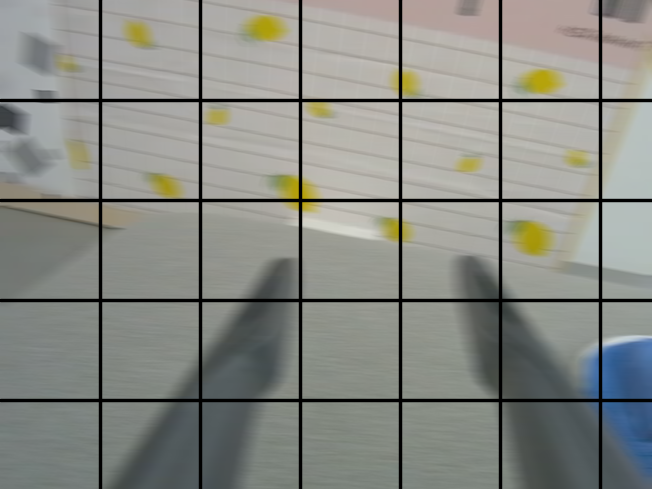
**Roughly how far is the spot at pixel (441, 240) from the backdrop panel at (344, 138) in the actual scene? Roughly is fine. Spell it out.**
thirty-four centimetres

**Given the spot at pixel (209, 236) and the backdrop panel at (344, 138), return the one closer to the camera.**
the spot at pixel (209, 236)

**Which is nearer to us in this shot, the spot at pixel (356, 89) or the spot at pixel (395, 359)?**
the spot at pixel (395, 359)

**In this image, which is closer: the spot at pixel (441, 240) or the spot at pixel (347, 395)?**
the spot at pixel (347, 395)

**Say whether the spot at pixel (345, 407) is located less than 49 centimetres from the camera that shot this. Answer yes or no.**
yes

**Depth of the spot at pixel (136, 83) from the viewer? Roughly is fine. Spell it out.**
ninety-four centimetres

